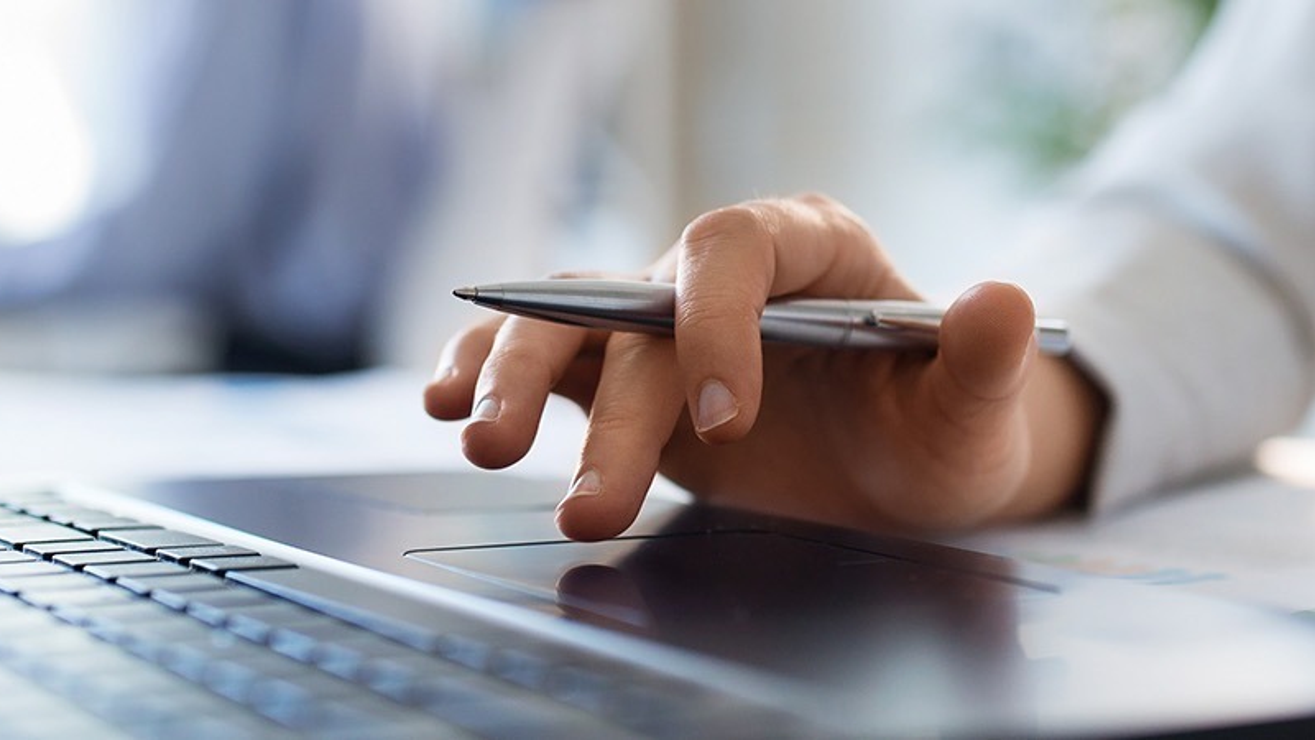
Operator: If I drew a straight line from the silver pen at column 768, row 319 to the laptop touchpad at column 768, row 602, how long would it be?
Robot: 0.144 meters
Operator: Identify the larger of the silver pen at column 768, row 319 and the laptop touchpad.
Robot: the silver pen
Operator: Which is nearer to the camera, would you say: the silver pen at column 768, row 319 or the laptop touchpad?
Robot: the laptop touchpad
